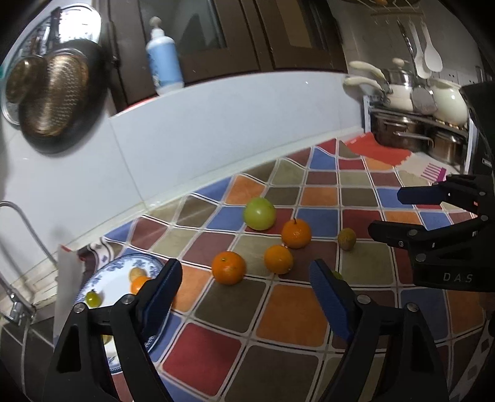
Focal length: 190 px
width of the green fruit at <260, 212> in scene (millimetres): 48
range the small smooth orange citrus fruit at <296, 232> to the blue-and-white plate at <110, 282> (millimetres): 312
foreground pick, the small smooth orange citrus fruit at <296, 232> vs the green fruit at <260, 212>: small smooth orange citrus fruit
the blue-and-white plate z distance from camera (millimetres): 250
